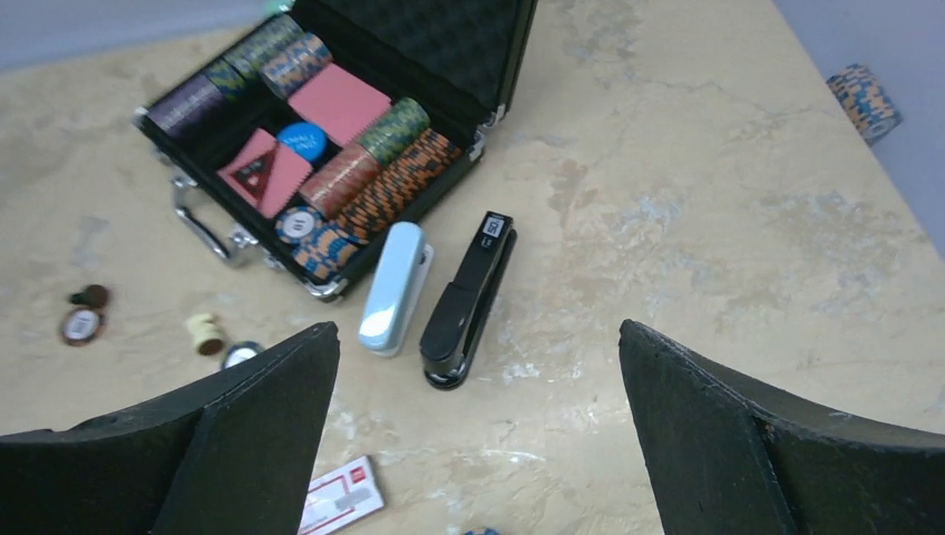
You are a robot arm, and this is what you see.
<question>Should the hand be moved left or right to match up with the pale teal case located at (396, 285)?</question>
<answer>Left.</answer>
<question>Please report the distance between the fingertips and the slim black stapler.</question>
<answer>Approx. 8 inches.</answer>
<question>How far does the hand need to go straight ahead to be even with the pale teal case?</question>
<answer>Approx. 7 inches.</answer>
